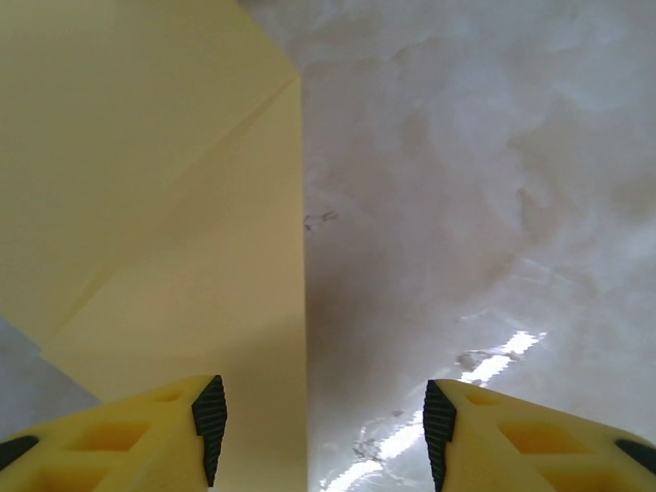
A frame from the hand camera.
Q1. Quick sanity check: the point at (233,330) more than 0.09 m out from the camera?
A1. yes

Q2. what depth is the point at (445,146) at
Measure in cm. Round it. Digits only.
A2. 14

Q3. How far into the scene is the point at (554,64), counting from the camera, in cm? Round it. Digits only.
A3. 14

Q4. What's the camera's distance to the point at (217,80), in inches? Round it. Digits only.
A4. 6

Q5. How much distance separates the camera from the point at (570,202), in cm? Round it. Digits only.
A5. 14

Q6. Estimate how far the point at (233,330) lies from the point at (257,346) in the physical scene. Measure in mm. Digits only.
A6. 10

